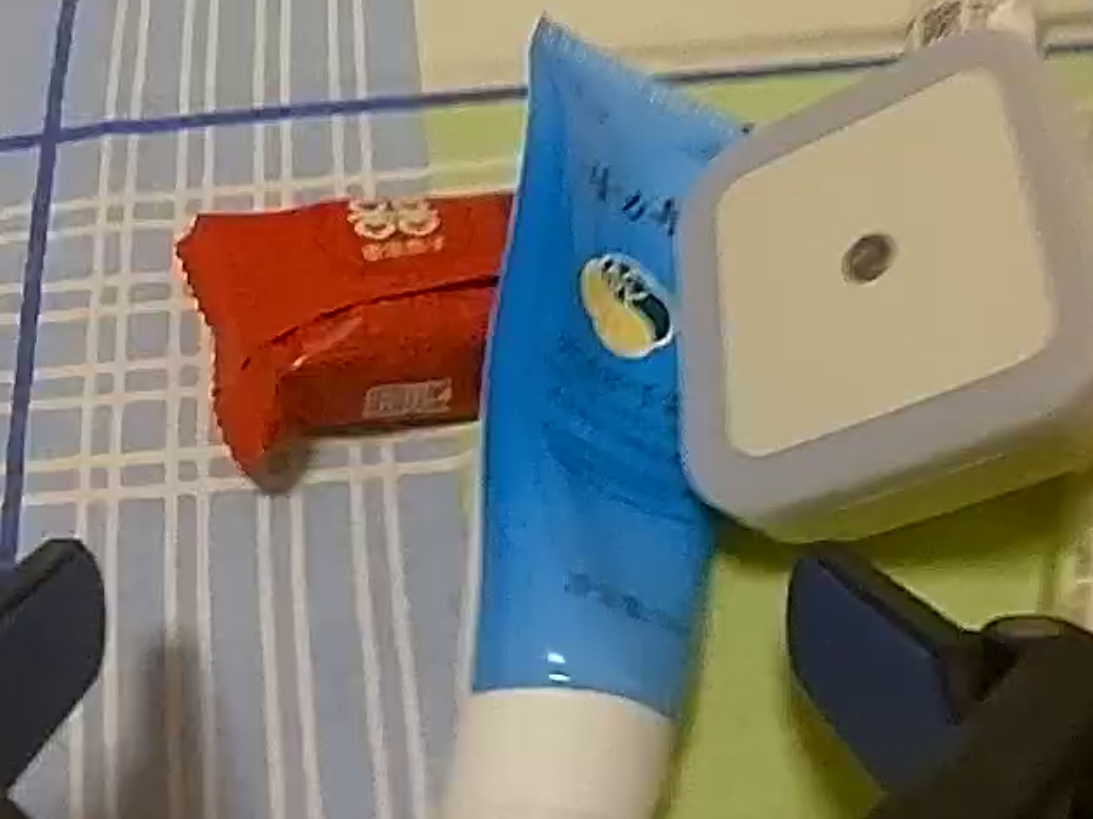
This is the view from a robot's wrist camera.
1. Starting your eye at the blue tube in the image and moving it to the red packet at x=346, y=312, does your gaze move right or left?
Left
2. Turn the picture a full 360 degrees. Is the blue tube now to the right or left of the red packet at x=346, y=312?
Right
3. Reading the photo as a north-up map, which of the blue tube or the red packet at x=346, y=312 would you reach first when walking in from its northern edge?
The red packet
